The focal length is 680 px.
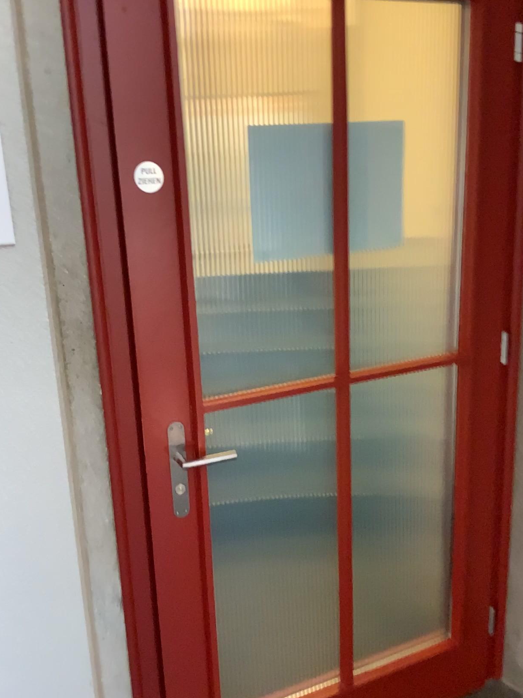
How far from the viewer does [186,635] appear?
1646 millimetres

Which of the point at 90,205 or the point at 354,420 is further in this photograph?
the point at 354,420

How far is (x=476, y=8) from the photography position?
1.62m

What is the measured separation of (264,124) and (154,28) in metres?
0.31

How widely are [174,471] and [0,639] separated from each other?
486 millimetres

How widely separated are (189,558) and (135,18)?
3.81ft

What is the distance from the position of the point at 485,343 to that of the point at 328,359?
0.51 m

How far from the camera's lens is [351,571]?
1.85 m

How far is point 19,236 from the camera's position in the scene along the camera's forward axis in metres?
1.23

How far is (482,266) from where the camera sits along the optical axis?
182 cm

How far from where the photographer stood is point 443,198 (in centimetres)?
176

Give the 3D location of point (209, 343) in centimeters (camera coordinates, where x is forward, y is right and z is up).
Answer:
(154, -12, 1)

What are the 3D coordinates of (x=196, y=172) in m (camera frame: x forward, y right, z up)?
(1.49, -0.14, 0.39)

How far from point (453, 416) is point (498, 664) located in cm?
87

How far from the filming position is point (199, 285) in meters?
1.52

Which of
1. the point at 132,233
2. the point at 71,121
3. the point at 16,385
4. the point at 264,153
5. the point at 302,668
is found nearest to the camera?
the point at 71,121

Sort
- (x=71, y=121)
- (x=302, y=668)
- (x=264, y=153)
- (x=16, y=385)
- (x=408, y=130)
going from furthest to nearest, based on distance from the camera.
(x=302, y=668) > (x=408, y=130) > (x=264, y=153) > (x=16, y=385) > (x=71, y=121)

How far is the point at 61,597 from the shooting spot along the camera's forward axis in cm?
142

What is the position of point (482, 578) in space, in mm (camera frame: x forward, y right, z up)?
(2078, 667, -691)

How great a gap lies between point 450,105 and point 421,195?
9.1 inches

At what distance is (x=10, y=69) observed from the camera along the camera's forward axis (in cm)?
117

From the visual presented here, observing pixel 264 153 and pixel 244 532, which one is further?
pixel 244 532

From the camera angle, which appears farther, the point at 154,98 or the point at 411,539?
the point at 411,539
